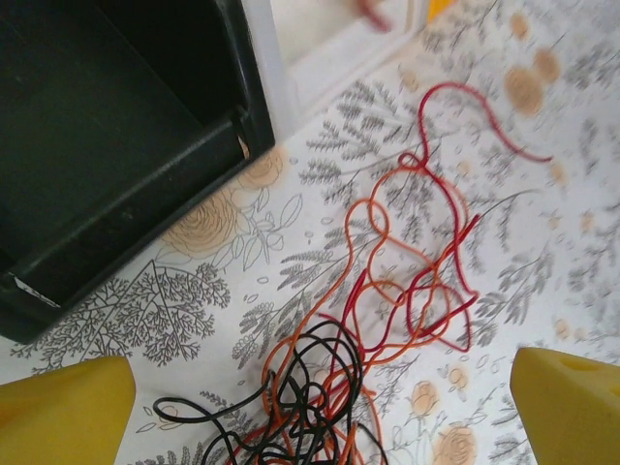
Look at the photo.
What depth would a depth sensor at the camera report for the surface at (428, 411)? In inches, please. Number only. -> 8.4
How far from the surface at (428, 411) is the surface at (266, 317)? In inches, please. Number only. -> 4.3
please estimate depth for the surface at (443, 209)
In inches, please. Number only. -> 9.4
Tell me whether the surface at (532, 185) is closer to the camera than the surface at (329, 153). -> no
The surface at (329, 153) to the surface at (532, 185), how far? In inches, please. Number only. -> 6.4
Compute the depth of the surface at (266, 317) in camera coordinates. In inches, please. Number only. -> 7.3
How far back from the lens is the surface at (9, 130)? In inches, please. Number only. -> 6.0
